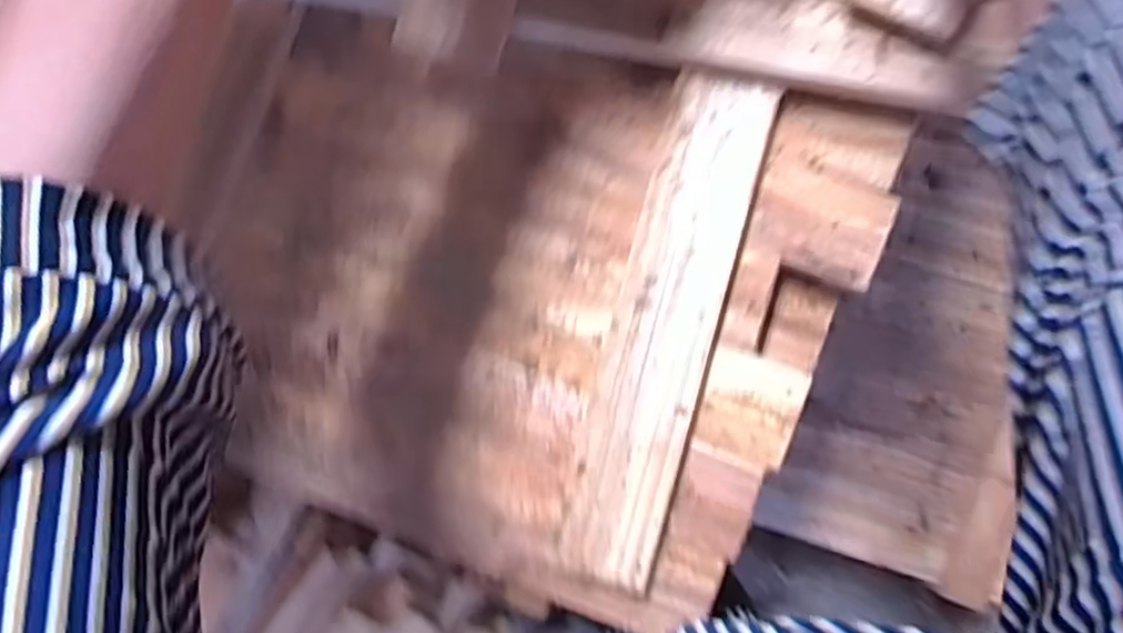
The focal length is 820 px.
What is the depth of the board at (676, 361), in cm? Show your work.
Edge pixels: (731, 81), (596, 580)
Real span ≈ 31.6 cm
Span in pixels = √((731 − 596)² + (580 − 81)²) = 517 px
Depth = focal length × real span / span in pixels = 820 × 31.6 / 517 = 50.1 cm
